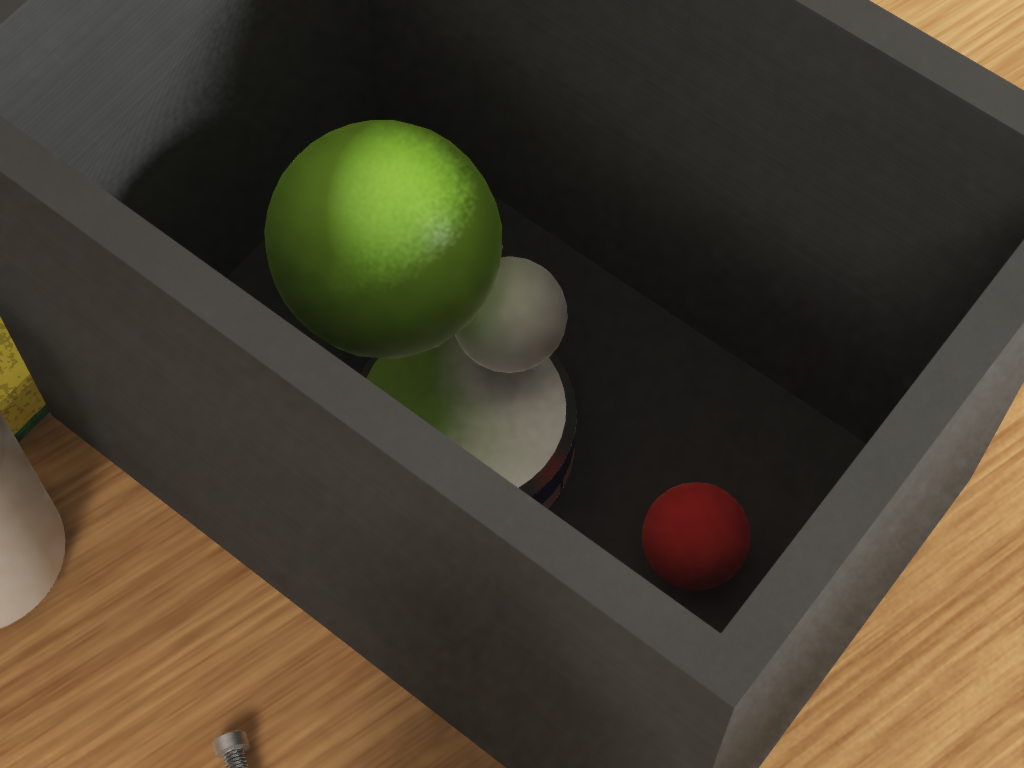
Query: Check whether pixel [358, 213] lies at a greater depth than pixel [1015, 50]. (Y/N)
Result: N.
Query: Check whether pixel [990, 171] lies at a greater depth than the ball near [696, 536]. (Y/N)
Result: N.
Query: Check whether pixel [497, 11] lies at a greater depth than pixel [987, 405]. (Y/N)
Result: Y.
